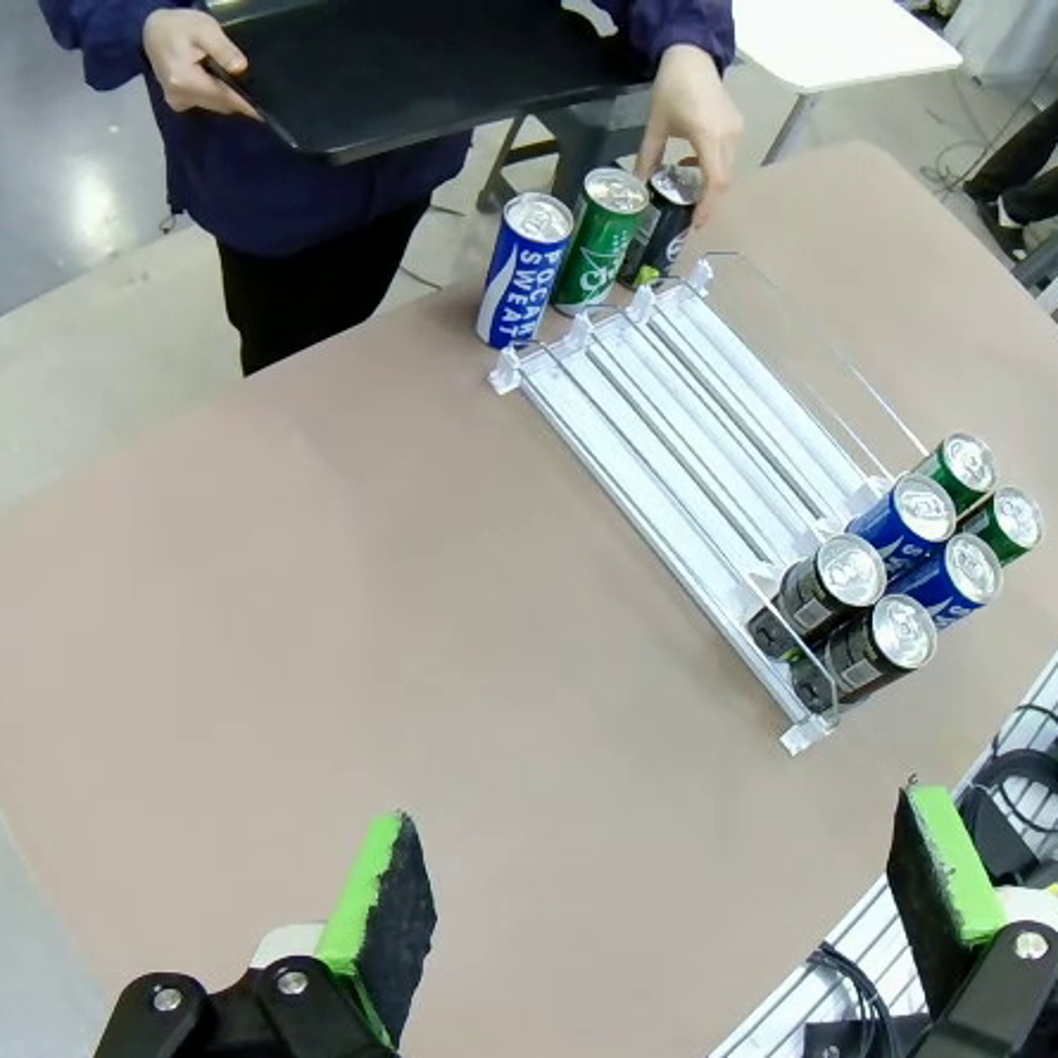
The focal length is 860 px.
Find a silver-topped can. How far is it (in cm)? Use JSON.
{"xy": [835, 583], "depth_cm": 54.0}
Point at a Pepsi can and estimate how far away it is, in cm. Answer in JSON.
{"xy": [909, 524], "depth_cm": 55.5}
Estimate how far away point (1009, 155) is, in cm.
234.5
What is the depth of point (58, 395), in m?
1.473
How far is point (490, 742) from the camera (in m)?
0.565
